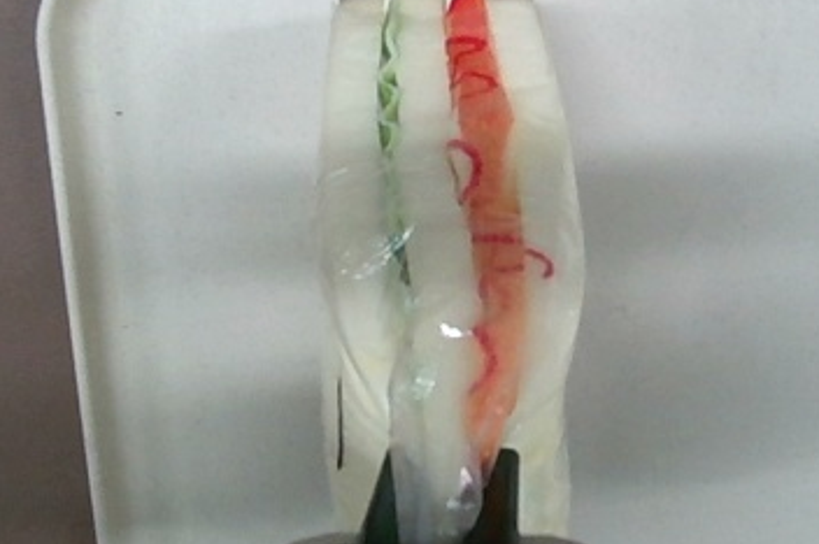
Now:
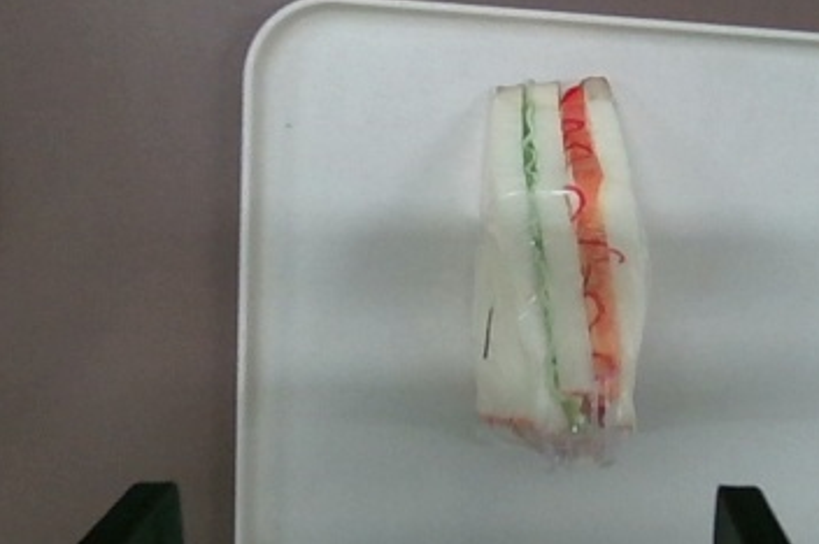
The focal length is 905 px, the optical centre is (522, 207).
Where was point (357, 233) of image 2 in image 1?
[231, 247]
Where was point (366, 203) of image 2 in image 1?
[238, 205]
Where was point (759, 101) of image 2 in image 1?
[767, 18]
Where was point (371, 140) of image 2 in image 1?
[234, 119]
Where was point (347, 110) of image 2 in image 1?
[197, 80]
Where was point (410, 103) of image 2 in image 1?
[283, 62]
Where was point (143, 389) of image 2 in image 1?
out of view
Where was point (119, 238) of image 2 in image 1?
out of view
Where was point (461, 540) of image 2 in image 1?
out of view
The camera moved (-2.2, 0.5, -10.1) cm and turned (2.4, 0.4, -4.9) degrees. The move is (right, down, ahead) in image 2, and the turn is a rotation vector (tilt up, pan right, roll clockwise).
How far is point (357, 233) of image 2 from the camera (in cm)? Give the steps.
Match in image 1: (231, 247)
Lens distortion: small
Corrected for the turn = (231, 247) rotated by (-2.4, -0.4, 4.9) degrees = (219, 260)
Parallax in x = 219 - 357 = -138 px
Pixels from centre = 219 - 522 = -303 px
Depth = (focal length × move right - pixels from centre × move ahead) / parallax = (905 × (-2.2) - (-303) × (-10.1)) / (-138) = (-1991 - 3060.3) / (-138) = -5051.3 / (-138) = 36.6 cm
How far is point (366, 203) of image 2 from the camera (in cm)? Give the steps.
Match in image 1: (238, 205)
Lens distortion: small
Corrected for the turn = (238, 205) rotated by (-2.4, -0.4, 4.9) degrees = (231, 218)
Parallax in x = 231 - 366 = -135 px
Pixels from centre = 231 - 522 = -291 px
Depth = (focal length × move right - pixels from centre × move ahead) / parallax = (905 × (-2.2) - (-291) × (-10.1)) / (-135) = (-1991 - 2939.1) / (-135) = -4930.1 / (-135) = 36.5 cm
